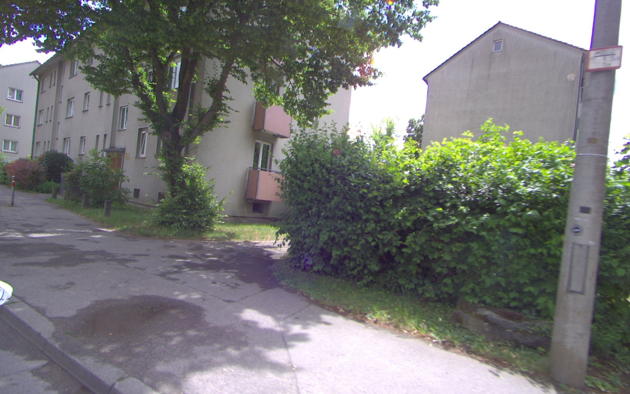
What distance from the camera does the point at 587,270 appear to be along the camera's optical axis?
2878mm

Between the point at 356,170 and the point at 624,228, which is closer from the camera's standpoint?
the point at 624,228

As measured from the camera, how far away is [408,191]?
17.6ft

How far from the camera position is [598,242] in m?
2.89

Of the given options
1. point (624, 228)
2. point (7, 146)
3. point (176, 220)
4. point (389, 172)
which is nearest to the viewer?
point (624, 228)

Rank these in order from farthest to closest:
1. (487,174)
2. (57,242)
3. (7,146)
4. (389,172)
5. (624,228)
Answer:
(7,146)
(57,242)
(389,172)
(487,174)
(624,228)

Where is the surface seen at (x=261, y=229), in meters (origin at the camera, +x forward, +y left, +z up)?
(11.17, 1.90, -0.79)

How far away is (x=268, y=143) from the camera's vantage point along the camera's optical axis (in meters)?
14.0

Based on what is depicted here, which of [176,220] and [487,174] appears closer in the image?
[487,174]

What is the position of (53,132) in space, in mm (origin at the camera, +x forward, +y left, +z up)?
(24290, 19696, 5320)

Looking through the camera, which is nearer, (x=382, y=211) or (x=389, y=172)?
(x=382, y=211)

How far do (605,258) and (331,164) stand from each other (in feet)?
12.1

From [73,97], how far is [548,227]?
26.6 m

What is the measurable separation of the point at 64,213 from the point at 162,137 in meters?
4.50

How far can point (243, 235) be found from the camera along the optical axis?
9451mm

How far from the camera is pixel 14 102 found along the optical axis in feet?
111

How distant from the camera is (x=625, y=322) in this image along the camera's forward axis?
3850 millimetres

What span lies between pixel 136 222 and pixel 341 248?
6.16 m

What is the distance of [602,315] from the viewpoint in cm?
378

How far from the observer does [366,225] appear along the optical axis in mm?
5178

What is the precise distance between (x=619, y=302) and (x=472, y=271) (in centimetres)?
154

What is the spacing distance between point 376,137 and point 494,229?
3161 mm

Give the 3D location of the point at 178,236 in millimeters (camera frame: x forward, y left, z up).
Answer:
(7827, 3327, -707)
